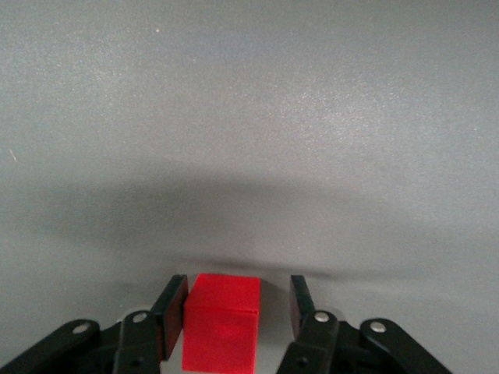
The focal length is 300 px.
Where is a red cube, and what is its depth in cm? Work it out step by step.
Pixel: (222, 303)
Endpoints: (183, 321), (257, 327)
Apparent span = sqrt((257 - 183)^2 + (327 - 321)^2) = 74 px
Physical span: about 3.4 cm
Distance = focal length * physical span / apparent span = 300 * 3.4 / 74 = 13.8 cm
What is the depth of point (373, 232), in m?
0.167
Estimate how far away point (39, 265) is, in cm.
17.1
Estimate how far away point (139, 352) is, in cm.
8.8
